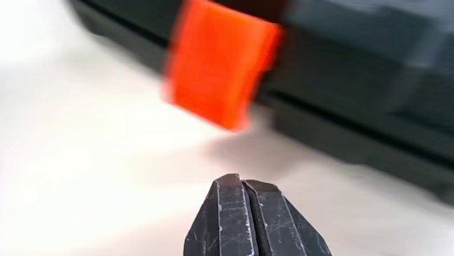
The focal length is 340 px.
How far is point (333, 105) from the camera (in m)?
0.122
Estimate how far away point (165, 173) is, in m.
0.144
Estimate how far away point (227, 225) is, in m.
0.070
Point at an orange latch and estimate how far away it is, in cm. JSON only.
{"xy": [220, 59], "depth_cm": 10.5}
